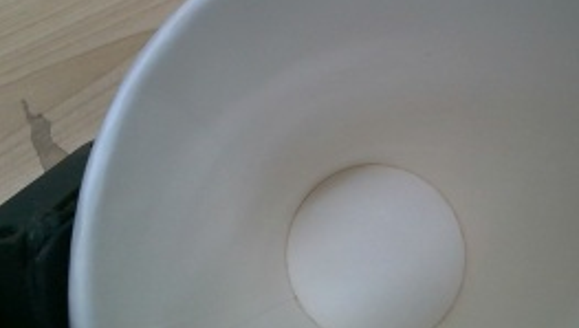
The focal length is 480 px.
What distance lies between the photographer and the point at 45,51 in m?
0.180

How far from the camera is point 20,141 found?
173mm

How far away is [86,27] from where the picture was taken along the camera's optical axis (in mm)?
182

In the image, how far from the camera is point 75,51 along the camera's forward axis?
0.592 feet

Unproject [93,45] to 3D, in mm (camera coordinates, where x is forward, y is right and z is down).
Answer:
(181, -71, -44)

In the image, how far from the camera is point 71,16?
0.601 feet

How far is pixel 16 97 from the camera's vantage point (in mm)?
177

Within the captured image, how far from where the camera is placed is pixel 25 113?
17.6 centimetres

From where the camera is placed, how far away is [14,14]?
0.601 ft

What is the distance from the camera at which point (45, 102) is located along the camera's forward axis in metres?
0.176
